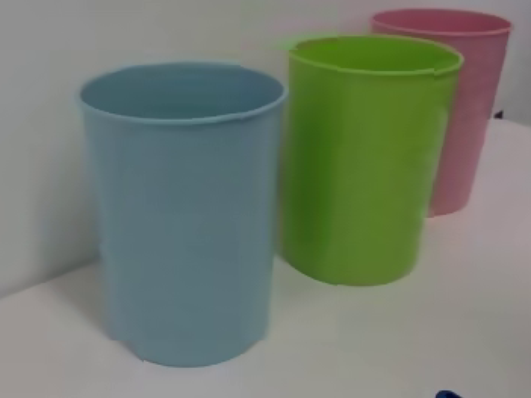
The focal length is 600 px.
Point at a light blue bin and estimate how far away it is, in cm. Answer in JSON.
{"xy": [183, 214], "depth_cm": 43.1}
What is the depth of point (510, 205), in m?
0.759
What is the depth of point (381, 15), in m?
0.753
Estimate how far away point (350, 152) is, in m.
0.542
